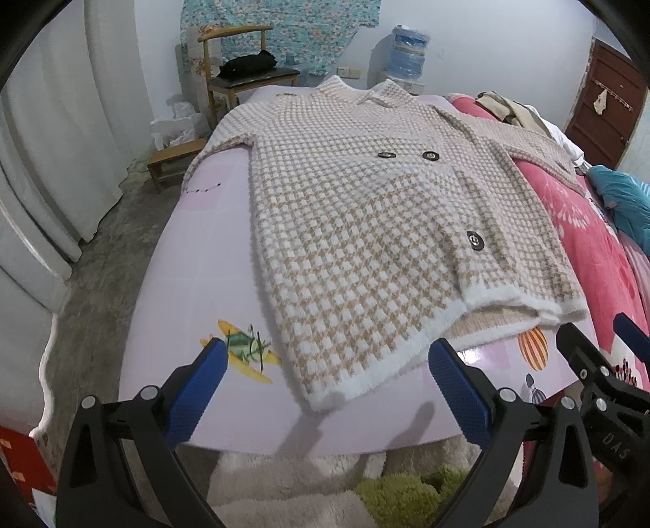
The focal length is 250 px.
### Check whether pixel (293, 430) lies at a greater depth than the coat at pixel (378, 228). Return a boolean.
False

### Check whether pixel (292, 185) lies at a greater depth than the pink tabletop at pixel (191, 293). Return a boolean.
True

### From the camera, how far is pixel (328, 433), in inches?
5.8 inches.

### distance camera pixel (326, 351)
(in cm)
16.4 centimeters.

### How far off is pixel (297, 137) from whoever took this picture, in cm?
29.2 centimeters.

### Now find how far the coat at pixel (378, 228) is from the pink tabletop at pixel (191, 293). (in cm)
17.8 centimeters.

